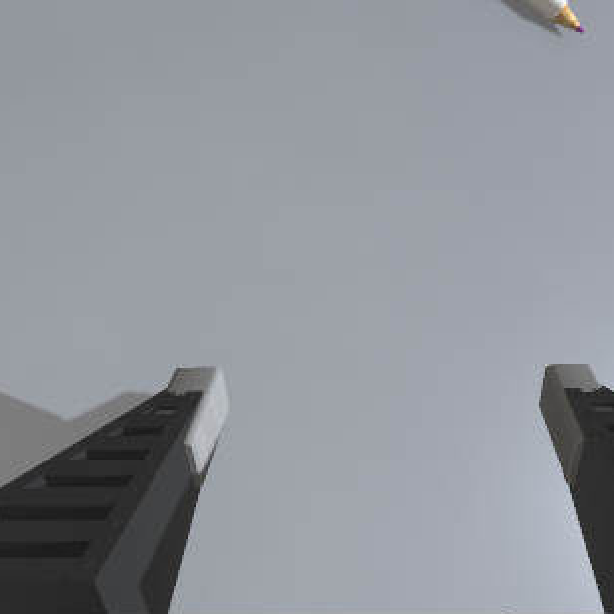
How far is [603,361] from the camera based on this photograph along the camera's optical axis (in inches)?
6.91

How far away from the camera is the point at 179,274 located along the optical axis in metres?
0.164

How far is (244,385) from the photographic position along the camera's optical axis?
15.5 centimetres

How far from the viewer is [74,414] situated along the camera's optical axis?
0.147 meters

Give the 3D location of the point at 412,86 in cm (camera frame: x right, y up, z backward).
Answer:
(3.9, 8.2, -20.6)

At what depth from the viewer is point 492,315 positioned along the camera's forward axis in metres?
0.175

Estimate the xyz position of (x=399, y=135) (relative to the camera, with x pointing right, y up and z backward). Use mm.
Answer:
(32, 60, -196)

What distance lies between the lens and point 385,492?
0.494 ft

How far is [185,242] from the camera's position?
16.8 centimetres

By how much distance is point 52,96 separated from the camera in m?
0.179

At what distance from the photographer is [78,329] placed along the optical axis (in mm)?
154
